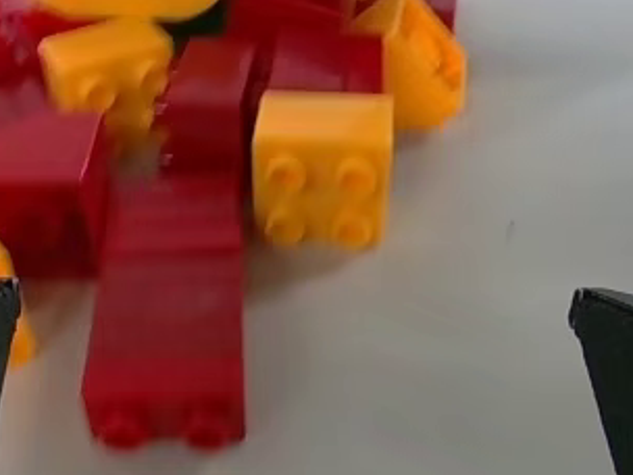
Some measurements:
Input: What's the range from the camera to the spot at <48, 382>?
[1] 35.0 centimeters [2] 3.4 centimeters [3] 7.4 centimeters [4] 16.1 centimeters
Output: [4] 16.1 centimeters
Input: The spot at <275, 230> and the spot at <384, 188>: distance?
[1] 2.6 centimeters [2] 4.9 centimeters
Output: [1] 2.6 centimeters
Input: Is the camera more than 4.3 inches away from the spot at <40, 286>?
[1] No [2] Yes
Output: [2] Yes
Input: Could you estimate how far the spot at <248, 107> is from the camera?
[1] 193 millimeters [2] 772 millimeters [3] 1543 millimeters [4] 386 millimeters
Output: [1] 193 millimeters
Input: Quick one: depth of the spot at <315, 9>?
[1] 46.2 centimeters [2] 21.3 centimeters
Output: [2] 21.3 centimeters
